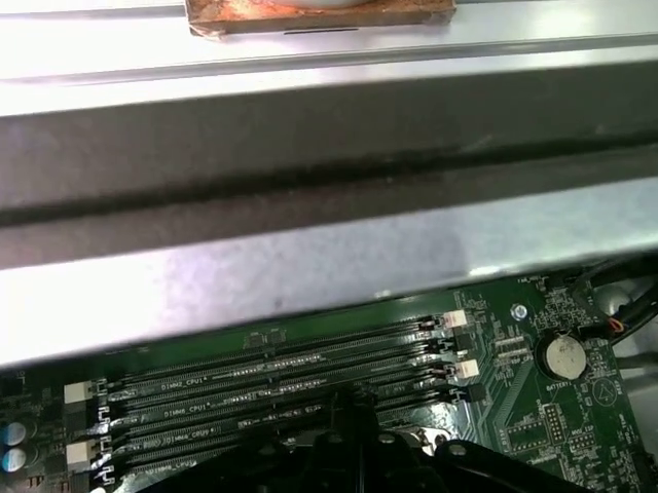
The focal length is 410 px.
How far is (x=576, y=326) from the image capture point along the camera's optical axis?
19.8 centimetres

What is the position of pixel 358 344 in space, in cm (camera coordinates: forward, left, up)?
(17.9, -1.3, -4.1)

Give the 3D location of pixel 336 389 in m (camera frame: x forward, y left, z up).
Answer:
(0.174, -0.004, -0.059)

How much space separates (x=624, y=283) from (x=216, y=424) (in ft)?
0.732

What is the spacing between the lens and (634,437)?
0.619 feet

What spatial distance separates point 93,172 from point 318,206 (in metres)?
0.017

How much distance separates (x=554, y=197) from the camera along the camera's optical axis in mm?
36

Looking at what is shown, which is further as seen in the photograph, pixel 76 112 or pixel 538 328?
pixel 538 328

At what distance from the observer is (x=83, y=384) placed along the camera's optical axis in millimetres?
149

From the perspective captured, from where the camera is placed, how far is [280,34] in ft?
0.776

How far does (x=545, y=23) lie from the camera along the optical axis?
0.263m

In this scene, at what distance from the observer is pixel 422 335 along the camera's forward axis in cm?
18.1

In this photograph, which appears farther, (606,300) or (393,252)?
(606,300)

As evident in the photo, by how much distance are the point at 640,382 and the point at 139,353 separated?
0.248m

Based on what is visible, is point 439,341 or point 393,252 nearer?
point 393,252

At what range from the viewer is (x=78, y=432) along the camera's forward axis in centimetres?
14.4

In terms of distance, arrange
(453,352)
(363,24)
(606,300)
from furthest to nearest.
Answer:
(363,24)
(606,300)
(453,352)

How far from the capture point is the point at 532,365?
7.48 inches

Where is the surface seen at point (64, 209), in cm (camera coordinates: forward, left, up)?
(3.0, 1.9, 0.3)

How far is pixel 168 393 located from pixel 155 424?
1.2 cm

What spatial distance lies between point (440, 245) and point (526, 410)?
18.6cm

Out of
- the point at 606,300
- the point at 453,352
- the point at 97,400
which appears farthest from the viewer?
the point at 606,300

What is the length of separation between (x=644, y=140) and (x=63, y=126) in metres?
0.051
